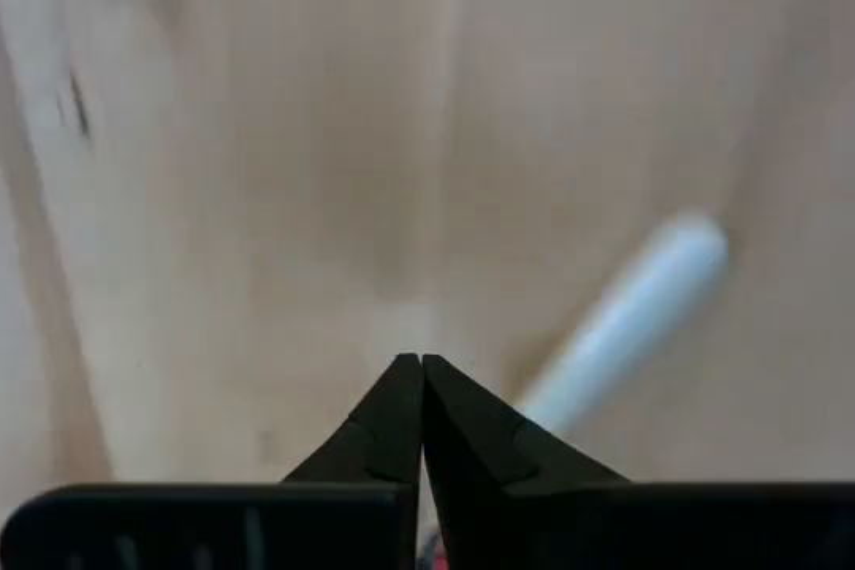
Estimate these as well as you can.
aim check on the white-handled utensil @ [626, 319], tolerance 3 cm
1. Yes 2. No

2

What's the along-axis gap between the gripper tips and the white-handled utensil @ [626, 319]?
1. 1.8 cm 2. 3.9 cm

1

